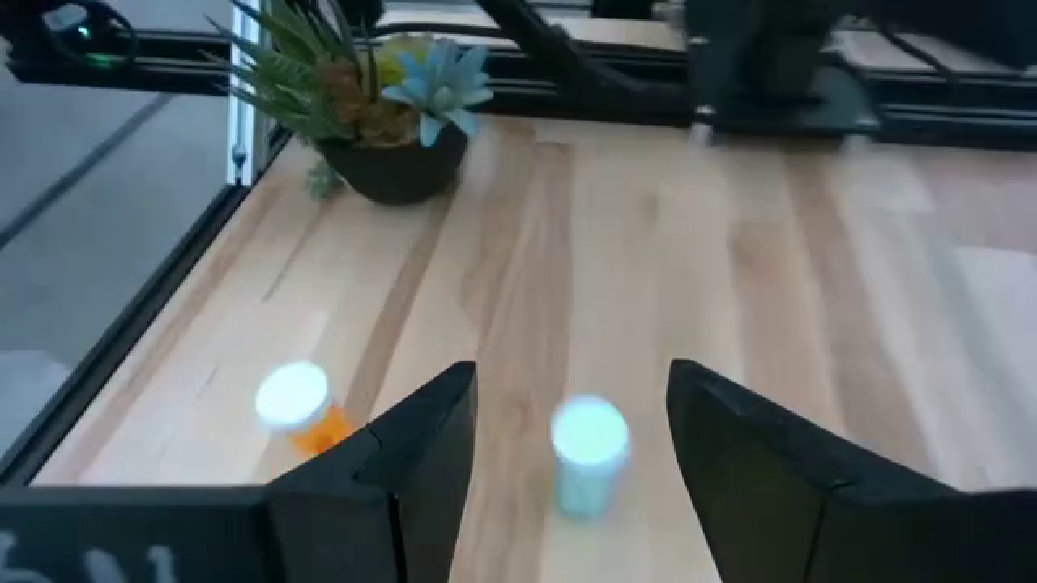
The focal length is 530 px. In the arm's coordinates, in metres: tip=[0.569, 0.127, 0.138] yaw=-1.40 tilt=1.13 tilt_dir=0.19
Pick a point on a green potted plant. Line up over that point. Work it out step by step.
Green potted plant: pixel (373, 102)
Going straight down, the gripper lands at: (567, 577)
Offset right in the image ≈ -0.097 m
Offset up in the image ≈ 0.210 m
Image right, in the arm's axes = (cos(yaw), sin(yaw)) = (cos(-1.40), sin(-1.40)) = (0.170, -0.985)
Image up, in the arm's axes = (-sin(yaw), cos(yaw)) = (0.985, 0.170)
Move = offset right × image right + offset up × image up = -0.097 × (0.170, -0.985) + 0.210 × (0.985, 0.170) = (0.190, 0.131) m
New position = tip + move = (0.569, 0.127) + (0.190, 0.131) = (0.759, 0.258) m
Length of the move = √(0.190² + 0.131²) = 0.231 m
Lined up already (within 0.02 m)? 0.231 ≥ 0.02, so no
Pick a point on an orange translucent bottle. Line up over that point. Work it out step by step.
Orange translucent bottle: pixel (297, 410)
Going straight down, the gripper lands at: (567, 577)
Offset right in the image ≈ -0.096 m
Offset up in the image ≈ 0.038 m
Image right, in the arm's axes = (cos(yaw), sin(yaw)) = (cos(-1.40), sin(-1.40)) = (0.170, -0.985)
Image up, in the arm's axes = (-sin(yaw), cos(yaw)) = (0.985, 0.170)
Move = offset right × image right + offset up × image up = -0.096 × (0.170, -0.985) + 0.038 × (0.985, 0.170) = (0.021, 0.101) m
New position = tip + move = (0.569, 0.127) + (0.021, 0.101) = (0.590, 0.228) m
Length of the move = √(0.021² + 0.101²) = 0.103 m
Lined up already (within 0.02 m)? 0.103 ≥ 0.02, so no
